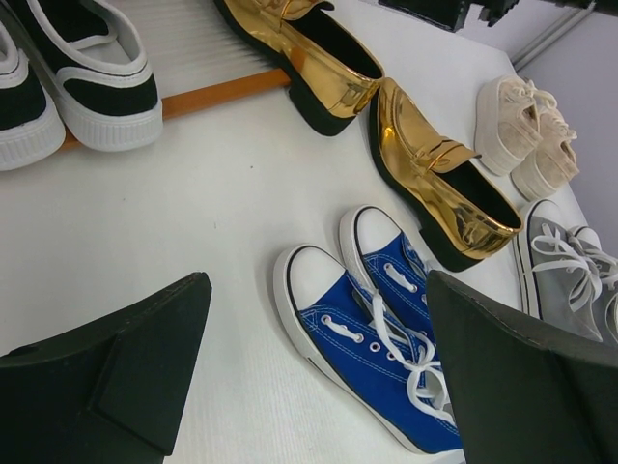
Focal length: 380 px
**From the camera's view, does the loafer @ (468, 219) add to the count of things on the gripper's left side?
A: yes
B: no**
B

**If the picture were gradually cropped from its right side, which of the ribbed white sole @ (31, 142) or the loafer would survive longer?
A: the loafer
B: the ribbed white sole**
B

